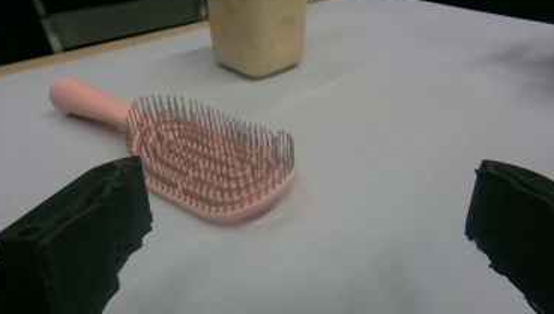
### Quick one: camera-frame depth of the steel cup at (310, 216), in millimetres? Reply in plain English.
I don't see any steel cup in this image.

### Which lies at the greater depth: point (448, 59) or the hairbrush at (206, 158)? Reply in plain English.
Of the pair point (448, 59) and the hairbrush at (206, 158), the one farther out is point (448, 59).

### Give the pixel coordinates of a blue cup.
I can't tell, because I don't see any blue cup.

